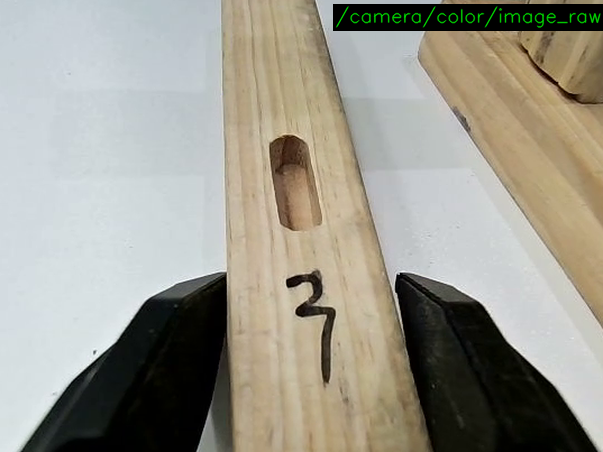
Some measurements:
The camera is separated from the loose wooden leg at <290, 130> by 11 centimeters.
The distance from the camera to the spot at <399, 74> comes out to 18 centimeters.
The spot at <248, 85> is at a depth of 12 centimeters.
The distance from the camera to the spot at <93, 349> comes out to 10 centimeters.
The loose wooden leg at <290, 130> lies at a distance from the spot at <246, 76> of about 3 centimeters.
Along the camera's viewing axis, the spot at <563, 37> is 13 centimeters out.
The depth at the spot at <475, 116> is 16 centimeters.
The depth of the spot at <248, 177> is 10 centimeters.
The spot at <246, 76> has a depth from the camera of 13 centimeters.
